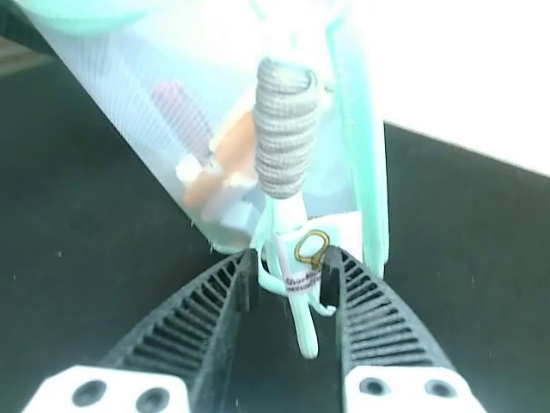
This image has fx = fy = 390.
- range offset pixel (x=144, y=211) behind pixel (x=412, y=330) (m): 0.232
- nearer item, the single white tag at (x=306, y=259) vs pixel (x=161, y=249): single white tag at (x=306, y=259)
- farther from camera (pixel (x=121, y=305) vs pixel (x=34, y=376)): pixel (x=121, y=305)
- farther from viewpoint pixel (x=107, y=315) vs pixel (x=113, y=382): pixel (x=107, y=315)
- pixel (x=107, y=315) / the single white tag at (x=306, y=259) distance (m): 0.180
